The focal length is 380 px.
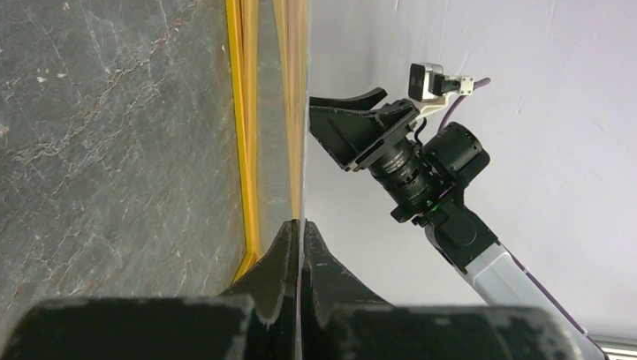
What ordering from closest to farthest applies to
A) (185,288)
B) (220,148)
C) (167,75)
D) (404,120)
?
(167,75), (185,288), (220,148), (404,120)

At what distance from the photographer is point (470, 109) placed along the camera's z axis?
61.9cm

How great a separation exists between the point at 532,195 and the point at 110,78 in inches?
27.16

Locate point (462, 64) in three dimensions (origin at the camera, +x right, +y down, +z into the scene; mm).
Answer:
(218, -175, 588)

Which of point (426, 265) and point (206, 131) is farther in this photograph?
point (426, 265)

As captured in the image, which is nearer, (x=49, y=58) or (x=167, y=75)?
(x=49, y=58)

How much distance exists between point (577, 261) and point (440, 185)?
1.532ft

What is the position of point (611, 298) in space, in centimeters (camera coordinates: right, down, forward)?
(57.5, 23.3, 76.2)

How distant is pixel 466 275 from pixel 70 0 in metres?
0.44

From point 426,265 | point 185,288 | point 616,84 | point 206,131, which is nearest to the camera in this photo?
point 185,288

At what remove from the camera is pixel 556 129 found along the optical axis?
0.62 metres

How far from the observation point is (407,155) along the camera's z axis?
17.44 inches

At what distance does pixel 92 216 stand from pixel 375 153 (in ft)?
0.98

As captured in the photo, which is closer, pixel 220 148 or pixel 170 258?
pixel 170 258

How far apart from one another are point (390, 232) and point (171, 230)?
1.824 feet

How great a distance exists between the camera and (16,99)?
133 mm

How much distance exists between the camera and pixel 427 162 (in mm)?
451

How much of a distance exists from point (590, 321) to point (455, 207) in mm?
590

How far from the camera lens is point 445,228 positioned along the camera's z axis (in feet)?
1.47

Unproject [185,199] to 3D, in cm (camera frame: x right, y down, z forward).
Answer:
(-9.7, 1.5, 27.5)

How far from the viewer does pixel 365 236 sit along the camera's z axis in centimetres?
76.4

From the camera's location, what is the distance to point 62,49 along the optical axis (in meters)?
0.15

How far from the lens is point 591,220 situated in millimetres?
686
